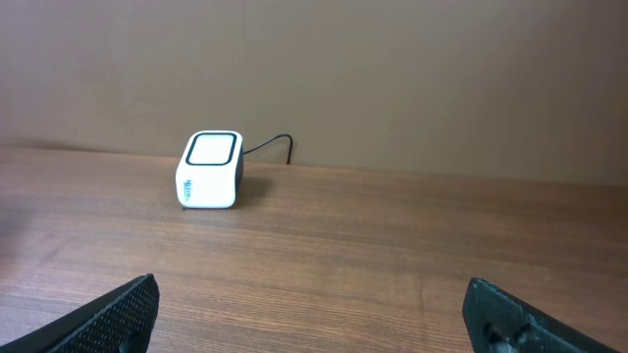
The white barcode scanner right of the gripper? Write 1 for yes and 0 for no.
0
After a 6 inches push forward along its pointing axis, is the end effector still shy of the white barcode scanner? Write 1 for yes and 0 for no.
1
